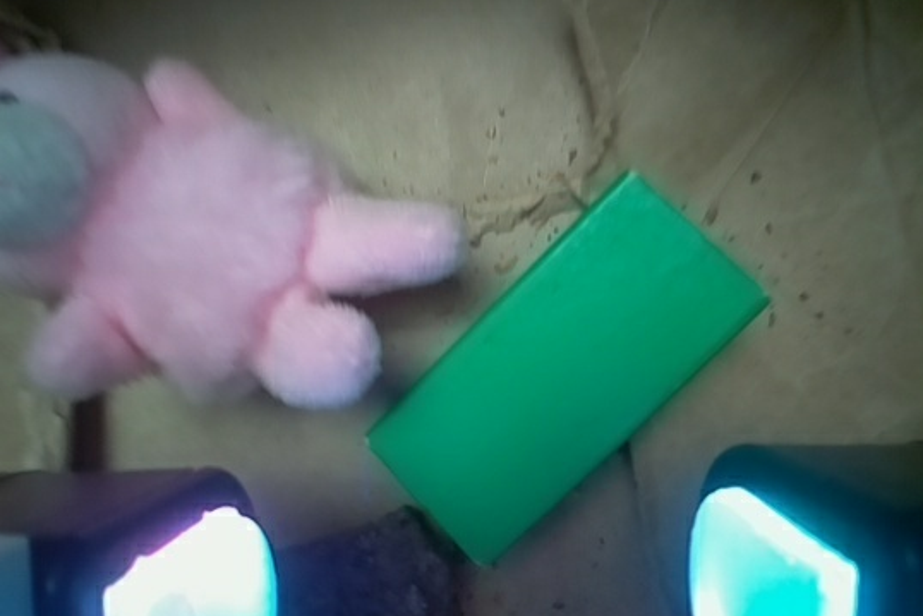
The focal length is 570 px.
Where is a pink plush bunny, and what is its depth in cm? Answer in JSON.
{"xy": [189, 237], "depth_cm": 7.5}
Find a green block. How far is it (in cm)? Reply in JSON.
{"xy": [630, 304], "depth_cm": 8.4}
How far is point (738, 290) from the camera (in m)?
0.080
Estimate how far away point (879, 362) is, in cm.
9.9
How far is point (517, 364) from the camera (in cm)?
8.8
